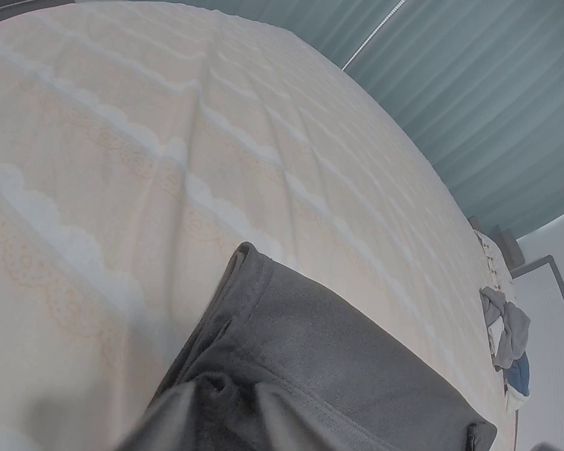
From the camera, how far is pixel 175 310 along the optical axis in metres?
0.084

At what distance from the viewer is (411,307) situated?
220 millimetres

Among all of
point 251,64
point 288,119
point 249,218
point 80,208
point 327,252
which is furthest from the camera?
point 251,64

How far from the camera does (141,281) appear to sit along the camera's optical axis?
0.264ft

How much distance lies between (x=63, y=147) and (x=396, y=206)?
36.9 cm

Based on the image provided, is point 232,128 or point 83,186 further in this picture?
point 232,128

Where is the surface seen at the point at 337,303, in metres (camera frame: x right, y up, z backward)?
(0.040, -0.052, -0.156)

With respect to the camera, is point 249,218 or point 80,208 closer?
point 80,208

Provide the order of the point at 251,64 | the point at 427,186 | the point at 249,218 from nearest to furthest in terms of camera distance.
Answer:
the point at 249,218
the point at 251,64
the point at 427,186

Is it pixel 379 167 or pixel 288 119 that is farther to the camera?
pixel 379 167

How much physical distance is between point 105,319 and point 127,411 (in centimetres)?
3.7

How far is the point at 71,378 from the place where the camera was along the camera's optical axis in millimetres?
45

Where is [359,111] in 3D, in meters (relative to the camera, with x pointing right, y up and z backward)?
(0.197, 0.281, -0.558)

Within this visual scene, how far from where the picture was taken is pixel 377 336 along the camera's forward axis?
17.1 cm

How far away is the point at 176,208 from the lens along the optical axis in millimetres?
110

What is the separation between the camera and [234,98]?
212mm

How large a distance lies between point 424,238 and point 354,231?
22.3cm

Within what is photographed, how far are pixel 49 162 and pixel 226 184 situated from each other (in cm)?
10.1

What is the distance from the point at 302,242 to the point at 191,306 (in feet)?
0.289

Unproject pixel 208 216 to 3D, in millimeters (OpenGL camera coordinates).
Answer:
(-39, 5, -120)

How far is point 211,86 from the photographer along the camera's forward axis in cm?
20.2

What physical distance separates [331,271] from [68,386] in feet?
0.524

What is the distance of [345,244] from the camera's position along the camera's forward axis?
7.48 inches
